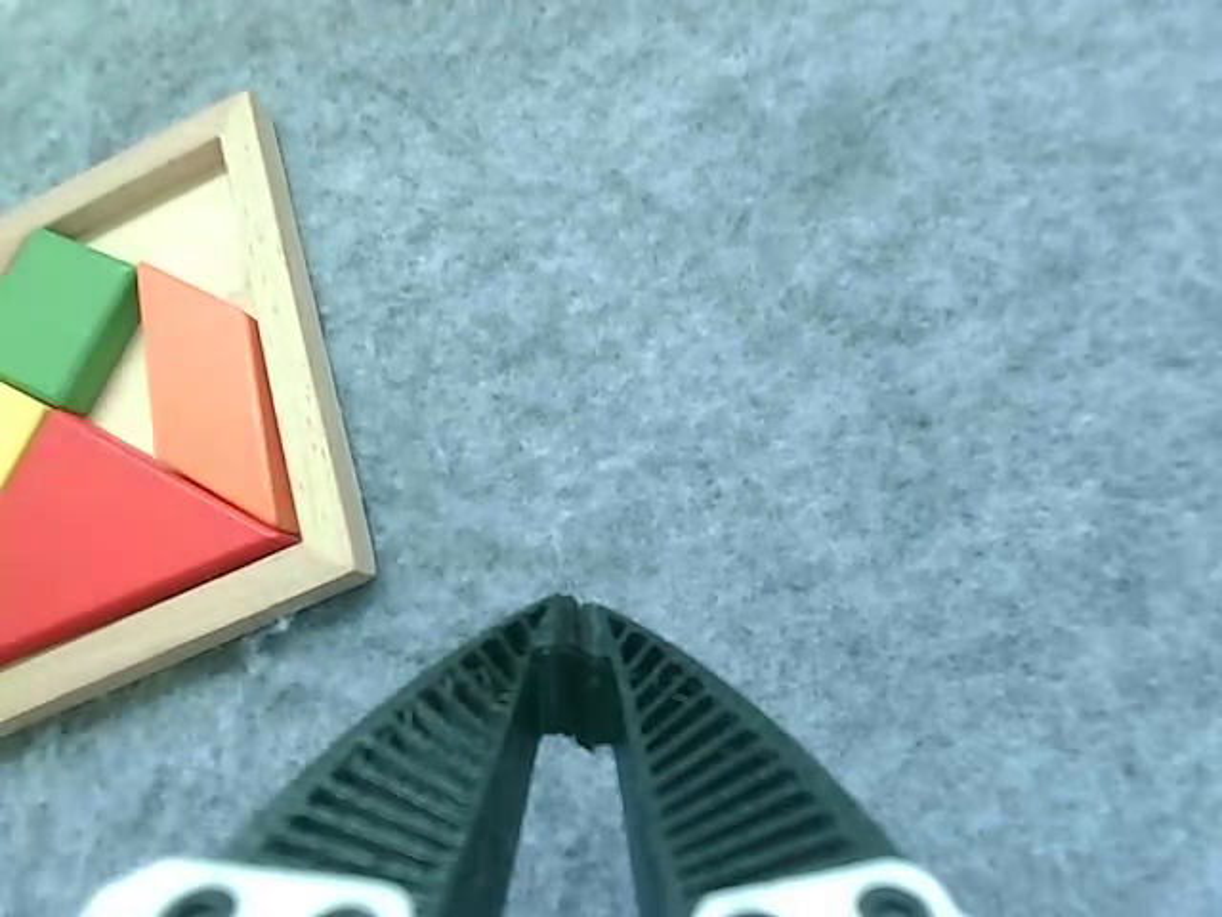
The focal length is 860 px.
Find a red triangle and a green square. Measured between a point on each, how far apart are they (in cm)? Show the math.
Red triangle: at (107, 533), depth ≈ 17.4 cm
Green square: at (69, 314), depth ≈ 19.1 cm
Offset in the image plane ≈ 5.1 cm
Depth offset = 19.1 − 17.4 = 1.7 cm
Distance = √(offset in the image plane² + depth offset²) = √(5.1² + 1.7²) = 5.4 cm
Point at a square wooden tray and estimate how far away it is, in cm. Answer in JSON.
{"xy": [193, 201], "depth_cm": 20.3}
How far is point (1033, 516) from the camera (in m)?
0.140
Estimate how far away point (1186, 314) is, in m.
0.141
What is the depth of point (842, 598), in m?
0.144
